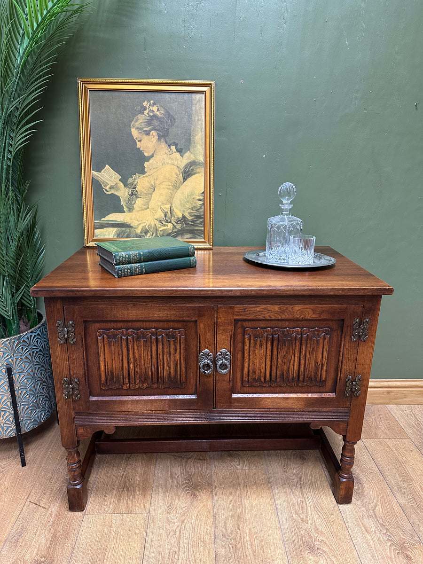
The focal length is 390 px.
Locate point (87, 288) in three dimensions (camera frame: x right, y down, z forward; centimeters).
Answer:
(-40, 2, 126)

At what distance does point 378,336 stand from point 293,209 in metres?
0.85

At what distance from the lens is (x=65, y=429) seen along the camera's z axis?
55.9 inches

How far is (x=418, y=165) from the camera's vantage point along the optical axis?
1875 millimetres

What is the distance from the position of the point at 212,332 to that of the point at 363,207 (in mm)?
1067

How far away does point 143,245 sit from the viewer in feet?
4.90

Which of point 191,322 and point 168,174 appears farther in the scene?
point 168,174

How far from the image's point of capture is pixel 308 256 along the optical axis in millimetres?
1535

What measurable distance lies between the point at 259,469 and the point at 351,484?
39 centimetres

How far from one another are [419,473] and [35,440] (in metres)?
1.77

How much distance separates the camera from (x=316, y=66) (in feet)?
5.66

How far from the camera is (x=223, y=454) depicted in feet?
5.92

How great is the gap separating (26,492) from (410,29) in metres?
2.57

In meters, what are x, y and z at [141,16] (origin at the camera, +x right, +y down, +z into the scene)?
(-0.30, -1.13, 1.64)

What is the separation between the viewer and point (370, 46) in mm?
1723

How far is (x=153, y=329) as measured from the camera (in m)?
1.36

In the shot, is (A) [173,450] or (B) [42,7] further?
(A) [173,450]

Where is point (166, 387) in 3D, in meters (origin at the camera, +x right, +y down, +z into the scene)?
(-0.16, 0.39, 1.42)

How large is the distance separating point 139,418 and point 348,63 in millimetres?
1752

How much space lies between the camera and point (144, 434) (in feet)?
6.33
